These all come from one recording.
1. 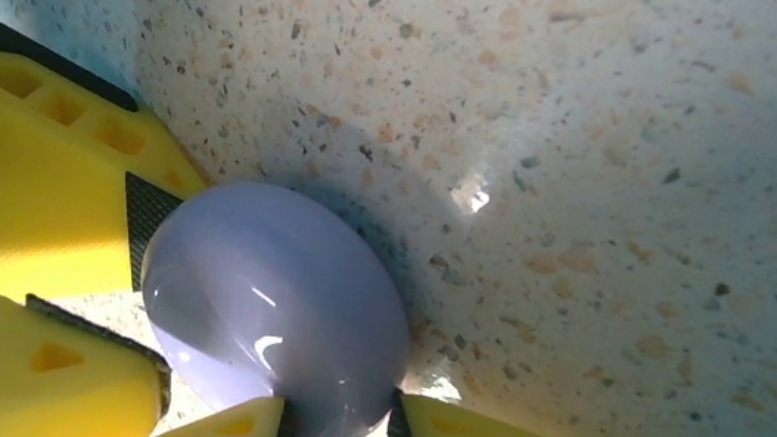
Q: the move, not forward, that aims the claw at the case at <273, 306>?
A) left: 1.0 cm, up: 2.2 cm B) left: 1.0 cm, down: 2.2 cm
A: A)
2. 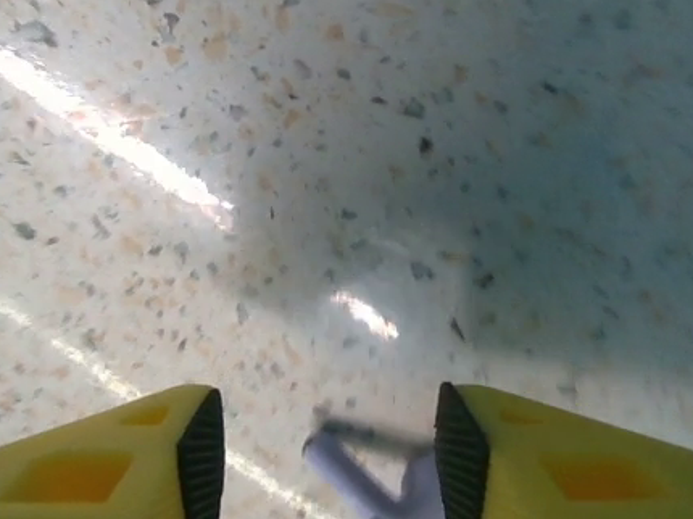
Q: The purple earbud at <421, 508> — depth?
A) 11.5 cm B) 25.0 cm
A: A)
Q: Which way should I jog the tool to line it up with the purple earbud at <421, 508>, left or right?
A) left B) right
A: B)
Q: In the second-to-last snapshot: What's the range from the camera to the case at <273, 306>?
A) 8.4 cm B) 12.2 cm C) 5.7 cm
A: A)
